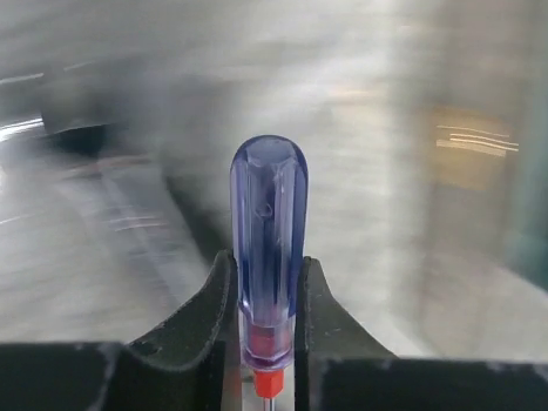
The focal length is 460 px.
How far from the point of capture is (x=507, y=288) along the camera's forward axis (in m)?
0.401

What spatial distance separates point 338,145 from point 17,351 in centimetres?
21.5

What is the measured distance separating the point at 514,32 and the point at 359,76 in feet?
0.370

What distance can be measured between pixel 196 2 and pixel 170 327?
135 millimetres

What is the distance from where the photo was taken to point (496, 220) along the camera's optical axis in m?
0.343

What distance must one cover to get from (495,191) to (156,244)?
24.5 centimetres

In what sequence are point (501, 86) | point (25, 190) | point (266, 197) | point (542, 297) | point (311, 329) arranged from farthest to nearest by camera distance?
point (542, 297) → point (501, 86) → point (25, 190) → point (266, 197) → point (311, 329)

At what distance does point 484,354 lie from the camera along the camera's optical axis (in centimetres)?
43.9

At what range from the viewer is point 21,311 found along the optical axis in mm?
197

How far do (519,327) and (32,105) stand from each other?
1.540 ft

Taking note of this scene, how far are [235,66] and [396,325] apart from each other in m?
0.235

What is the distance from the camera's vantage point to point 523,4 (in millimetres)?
257

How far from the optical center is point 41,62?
161 millimetres

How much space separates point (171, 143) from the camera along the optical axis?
19.6 centimetres

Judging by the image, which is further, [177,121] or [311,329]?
[177,121]

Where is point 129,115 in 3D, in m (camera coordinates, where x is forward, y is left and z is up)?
(0.183, 0.056, 0.035)

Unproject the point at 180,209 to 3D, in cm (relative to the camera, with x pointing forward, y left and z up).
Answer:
(21.0, 4.2, -0.2)

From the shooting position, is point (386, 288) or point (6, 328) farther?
point (386, 288)

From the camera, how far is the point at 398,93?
0.242 meters

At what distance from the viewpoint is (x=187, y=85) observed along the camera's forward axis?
0.617 feet

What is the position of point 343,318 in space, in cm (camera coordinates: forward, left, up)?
(9.2, -1.4, -2.3)

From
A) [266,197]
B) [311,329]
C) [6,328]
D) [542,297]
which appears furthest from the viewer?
[542,297]

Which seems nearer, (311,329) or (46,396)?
(46,396)
